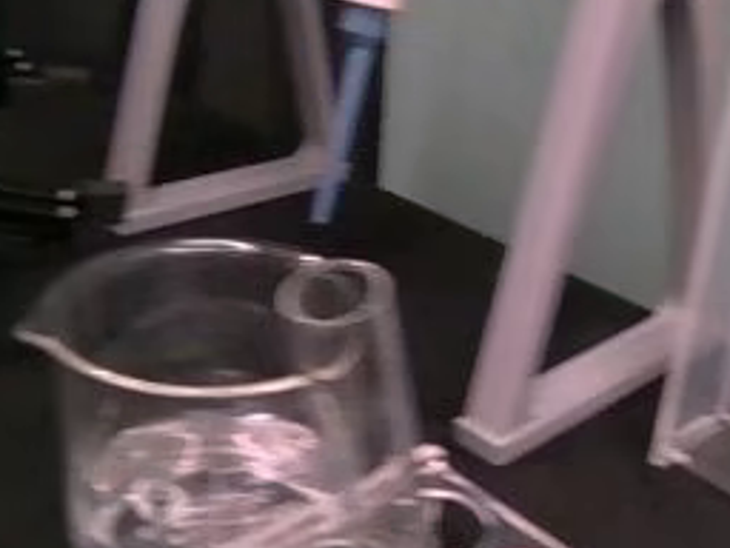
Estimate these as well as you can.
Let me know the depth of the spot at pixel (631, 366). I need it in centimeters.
51.7 cm or so.
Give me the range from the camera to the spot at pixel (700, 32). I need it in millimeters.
450 mm or so.
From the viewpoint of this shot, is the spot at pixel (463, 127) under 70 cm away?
No
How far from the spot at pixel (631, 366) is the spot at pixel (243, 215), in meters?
I'd say 0.264 m.
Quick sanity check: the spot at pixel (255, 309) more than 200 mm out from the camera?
Yes
